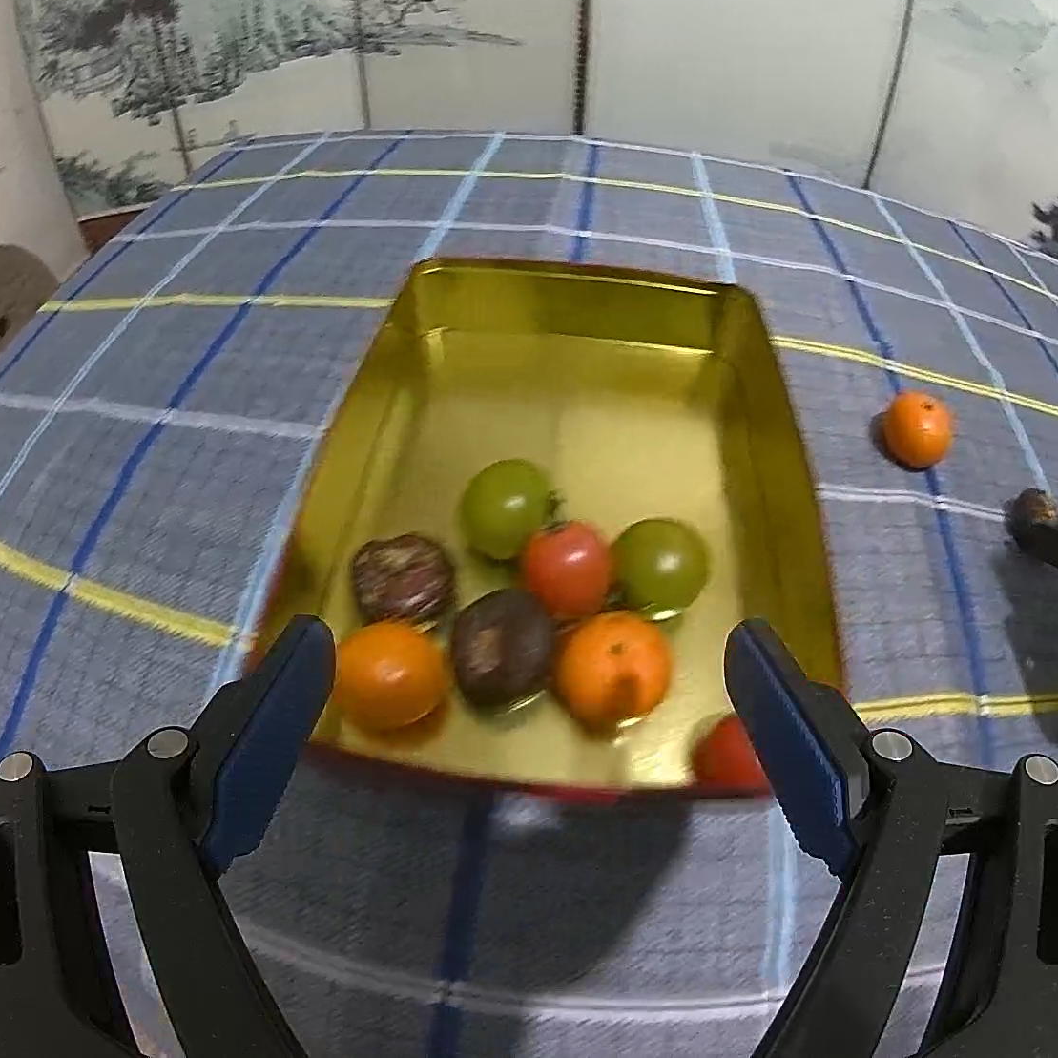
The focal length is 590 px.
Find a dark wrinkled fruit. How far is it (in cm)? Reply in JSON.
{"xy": [405, 577], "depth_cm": 19.6}
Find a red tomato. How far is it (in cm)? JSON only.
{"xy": [564, 565], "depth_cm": 18.8}
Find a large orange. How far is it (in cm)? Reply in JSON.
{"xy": [919, 423], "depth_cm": 24.8}
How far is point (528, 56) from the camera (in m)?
0.785
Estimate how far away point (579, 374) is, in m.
0.300
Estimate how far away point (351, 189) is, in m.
0.467
